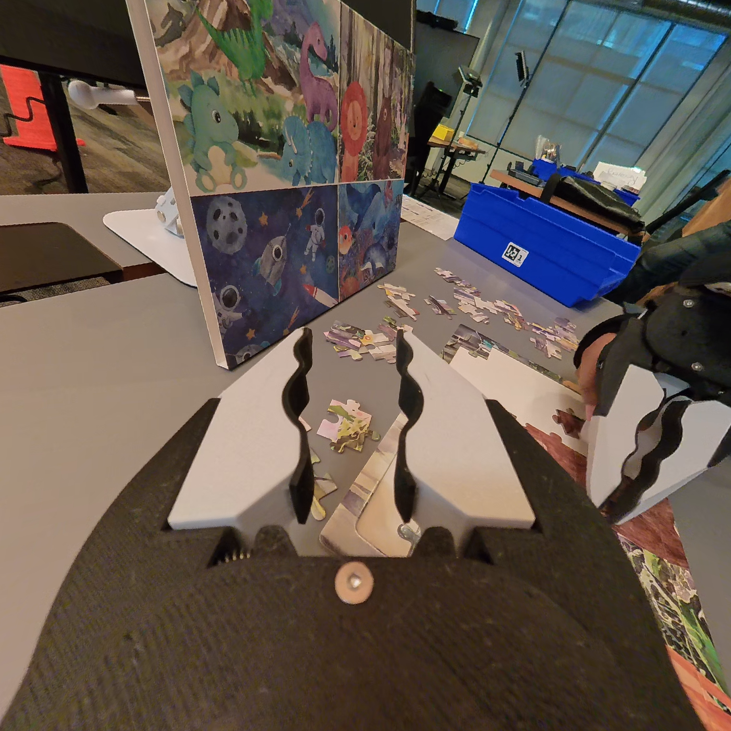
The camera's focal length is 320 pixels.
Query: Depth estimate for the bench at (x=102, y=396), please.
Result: Around 18.4 centimetres.
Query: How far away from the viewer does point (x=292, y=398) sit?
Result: Around 9.8 centimetres.
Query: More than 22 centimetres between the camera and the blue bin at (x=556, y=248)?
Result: Yes.
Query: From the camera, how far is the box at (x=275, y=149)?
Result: Around 20.7 centimetres.
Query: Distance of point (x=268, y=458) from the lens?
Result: Around 7.5 centimetres.
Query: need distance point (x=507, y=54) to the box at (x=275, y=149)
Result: Around 683.4 centimetres.
